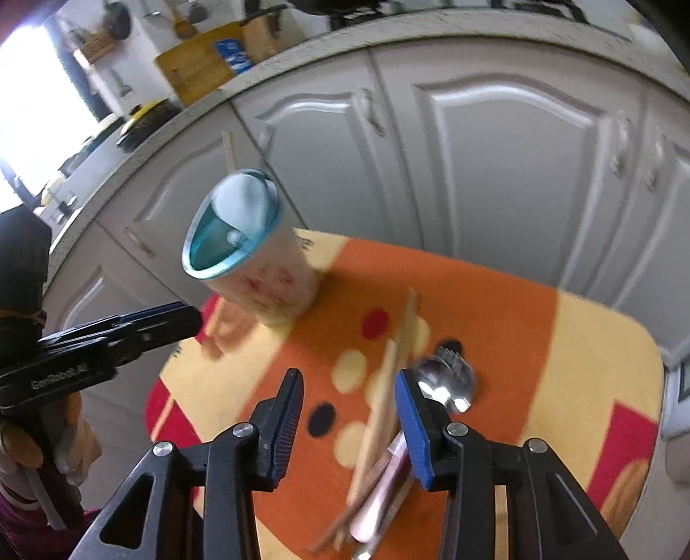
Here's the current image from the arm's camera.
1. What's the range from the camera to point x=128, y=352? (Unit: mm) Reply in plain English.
The camera sees point x=128, y=352 at a depth of 104 mm.
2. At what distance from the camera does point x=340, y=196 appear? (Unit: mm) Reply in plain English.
The distance between the lens and point x=340, y=196 is 746 mm.
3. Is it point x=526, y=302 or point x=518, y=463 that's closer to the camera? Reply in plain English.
From the camera's viewpoint, the closer of point x=526, y=302 and point x=518, y=463 is point x=518, y=463.
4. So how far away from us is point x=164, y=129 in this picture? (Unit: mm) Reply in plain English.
The distance between the lens and point x=164, y=129 is 482 mm.
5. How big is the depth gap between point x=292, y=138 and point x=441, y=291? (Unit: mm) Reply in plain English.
The range offset of point x=292, y=138 beyond point x=441, y=291 is 371 mm.
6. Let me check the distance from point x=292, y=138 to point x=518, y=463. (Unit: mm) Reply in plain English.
The distance of point x=292, y=138 from point x=518, y=463 is about 744 mm.
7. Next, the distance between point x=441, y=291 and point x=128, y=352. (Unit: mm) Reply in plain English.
The estimated distance from point x=128, y=352 to point x=441, y=291 is 267 mm.
